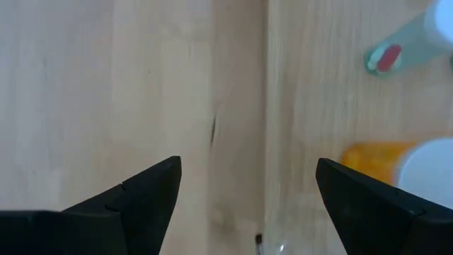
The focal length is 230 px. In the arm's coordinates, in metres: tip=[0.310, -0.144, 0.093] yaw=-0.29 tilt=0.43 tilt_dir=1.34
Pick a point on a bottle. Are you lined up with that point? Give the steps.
Bottle: at (420, 41)
Where the gripper would land: (243, 159)
Gap right in the picture: about 0.083 m
Gap up in the picture: about 0.061 m
Picture right, in the arm's axes = (cos(yaw), sin(yaw)) = (cos(-0.29), sin(-0.29)) = (0.958, -0.286)
Picture up, in the arm's axes = (-sin(yaw), cos(yaw)) = (0.286, 0.958)
Move = gap right * picture right + gap up * picture up = 0.083 * (0.958, -0.286) + 0.061 * (0.286, 0.958) = (0.097, 0.035) m
New position = tip + move = (0.310, -0.144) + (0.097, 0.035) = (0.407, -0.109) m
Distance to move = sqrt(0.097^2 + 0.035^2) = 0.103 m
Lined up (within 0.02 m)? 0.103 >= 0.02, so no
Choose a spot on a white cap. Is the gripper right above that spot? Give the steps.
White cap: at (439, 11)
Where the gripper would land: (243, 159)
Gap right in the picture: about 0.082 m
Gap up in the picture: about 0.068 m
Picture right, in the arm's axes = (cos(yaw), sin(yaw)) = (cos(-0.29), sin(-0.29)) = (0.958, -0.286)
Picture up, in the arm's axes = (-sin(yaw), cos(yaw)) = (0.286, 0.958)
Move = gap right * picture right + gap up * picture up = 0.082 * (0.958, -0.286) + 0.068 * (0.286, 0.958) = (0.098, 0.042) m
New position = tip + move = (0.310, -0.144) + (0.098, 0.042) = (0.408, -0.102) m
Distance to move = sqrt(0.098^2 + 0.042^2) = 0.107 m
Lined up (within 0.02 m)? 0.107 >= 0.02, so no
